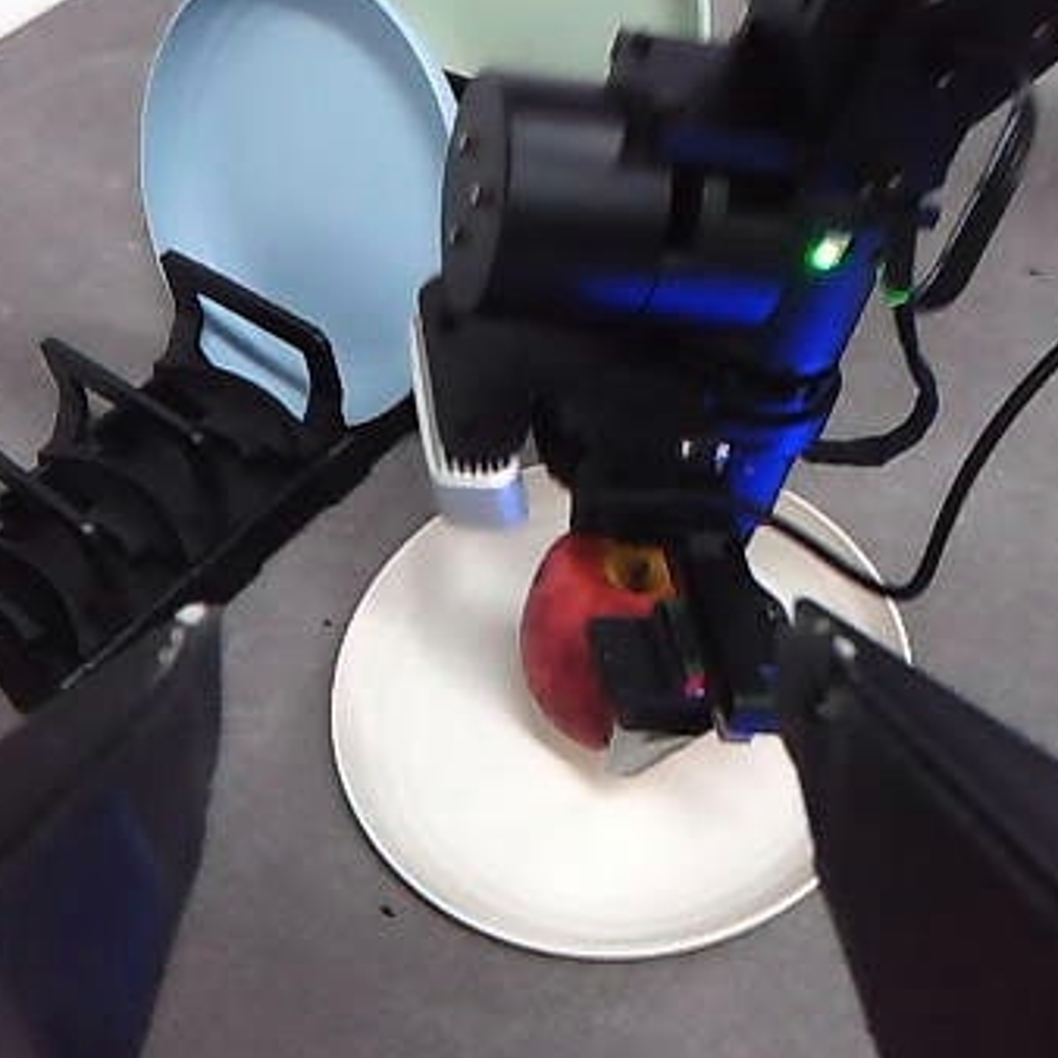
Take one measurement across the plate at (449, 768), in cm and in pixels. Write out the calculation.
Real size ≈ 17.9 cm
Edge pixels: (382, 569), (705, 943)
Size in the image = √((705 - 382)² + (943 - 569)²) = 494 px
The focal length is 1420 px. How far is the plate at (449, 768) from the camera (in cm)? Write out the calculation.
Depth = focal length · real size / size in the image = 1420 · 17.9 / 494 = 51.5 cm
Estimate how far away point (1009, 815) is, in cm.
9.0
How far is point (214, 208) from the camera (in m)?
0.642
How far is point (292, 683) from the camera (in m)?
0.545
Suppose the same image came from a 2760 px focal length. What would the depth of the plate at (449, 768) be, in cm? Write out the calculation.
Depth = focal length · real size / size in the image = 2760 · 17.9 / 494 = 100.0 cm
